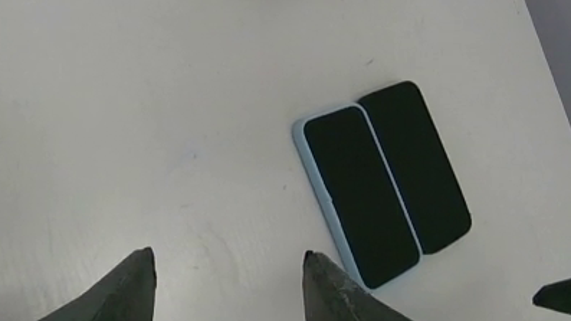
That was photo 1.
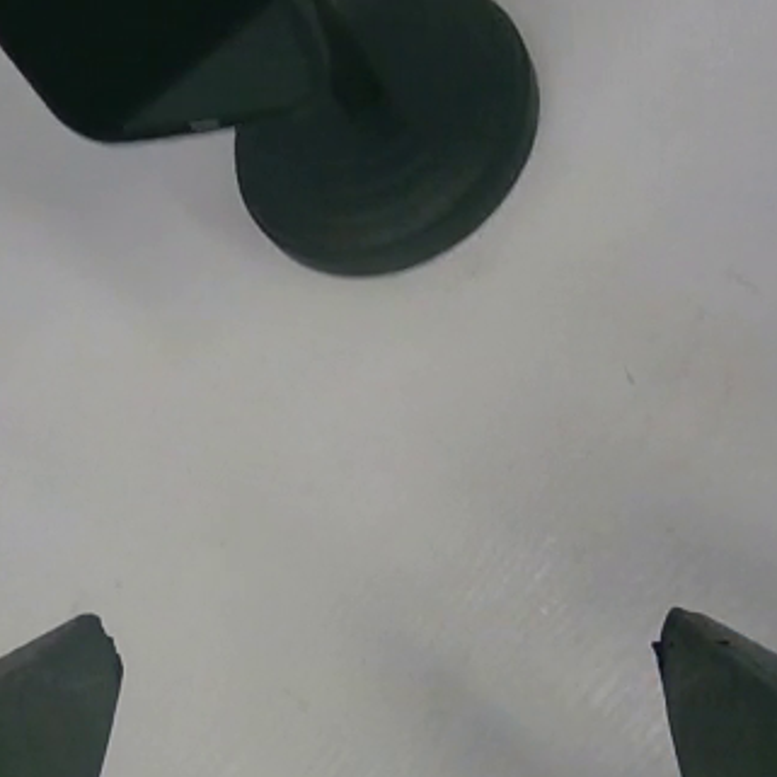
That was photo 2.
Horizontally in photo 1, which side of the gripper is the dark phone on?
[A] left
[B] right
[B]
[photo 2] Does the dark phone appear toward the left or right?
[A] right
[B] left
[B]
